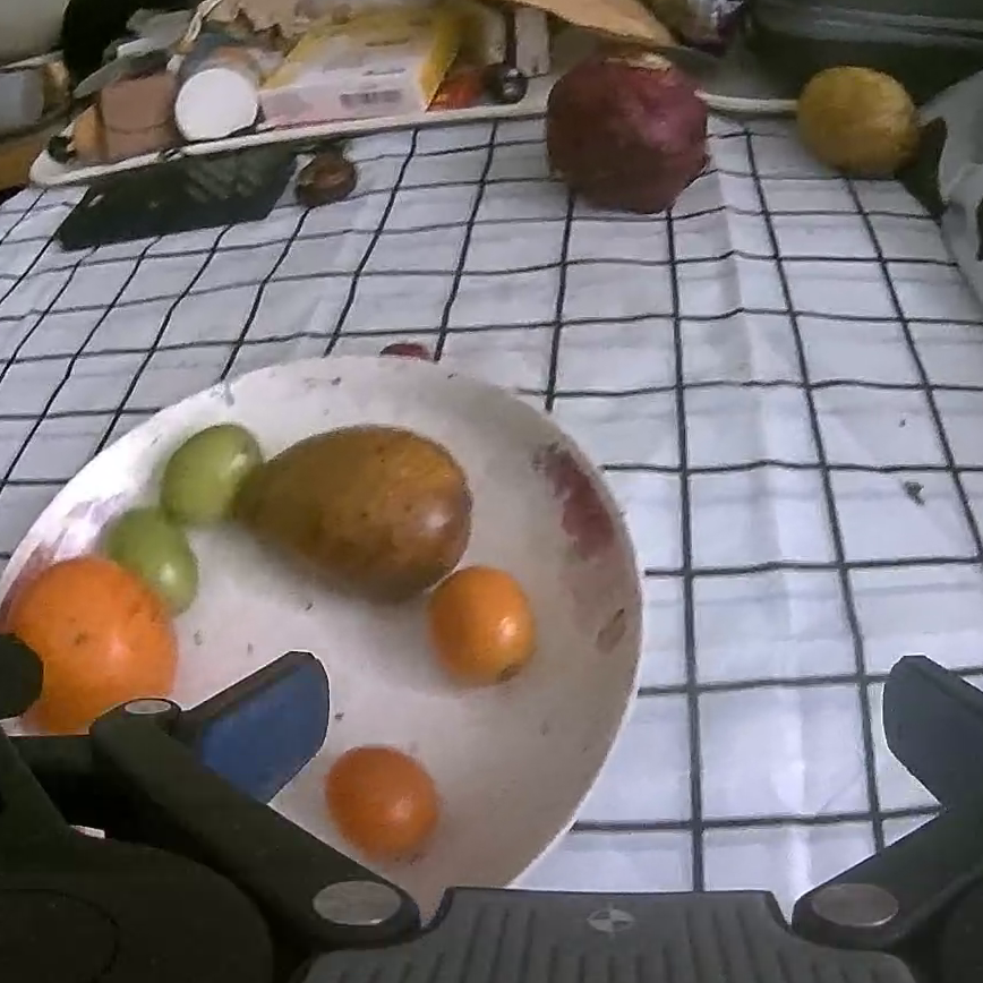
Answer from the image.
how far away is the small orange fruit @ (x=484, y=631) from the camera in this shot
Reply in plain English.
The distance from the camera to the small orange fruit @ (x=484, y=631) is 211 mm.
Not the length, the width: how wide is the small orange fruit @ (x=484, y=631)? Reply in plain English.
The real width of the small orange fruit @ (x=484, y=631) is roughly 27 mm.
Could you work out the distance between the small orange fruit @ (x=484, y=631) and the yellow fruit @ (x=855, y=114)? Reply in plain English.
Going straight from the small orange fruit @ (x=484, y=631) to the yellow fruit @ (x=855, y=114) covers 308 mm.
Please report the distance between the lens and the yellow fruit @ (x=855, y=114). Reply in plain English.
Along the camera's viewing axis, the yellow fruit @ (x=855, y=114) is 377 mm out.
